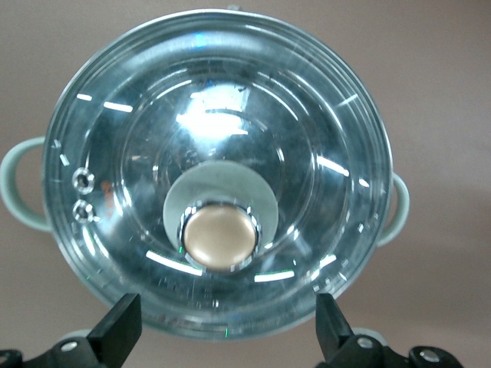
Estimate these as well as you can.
How much up-down offset separates the pot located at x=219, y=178 from the TCP's approach line in the tool frame in millimeters? Number only. Count down as positive.
-67

what's the side-to-side gap from the fingers to the pot
Use millimeters. Number only. Use signs: + is right.
-5

